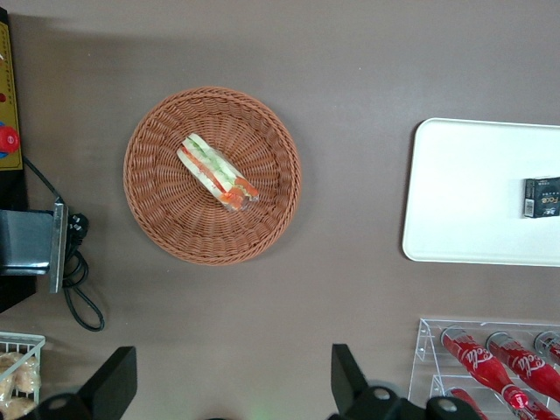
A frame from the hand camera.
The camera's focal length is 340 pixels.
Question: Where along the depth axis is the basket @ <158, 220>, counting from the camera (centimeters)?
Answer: Approx. 58.7 cm

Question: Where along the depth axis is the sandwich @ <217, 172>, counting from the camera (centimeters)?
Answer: Approx. 50.1 cm

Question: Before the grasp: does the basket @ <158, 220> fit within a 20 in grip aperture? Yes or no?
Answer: Yes

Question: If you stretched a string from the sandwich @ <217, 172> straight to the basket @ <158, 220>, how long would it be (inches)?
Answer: Approx. 6.4 in

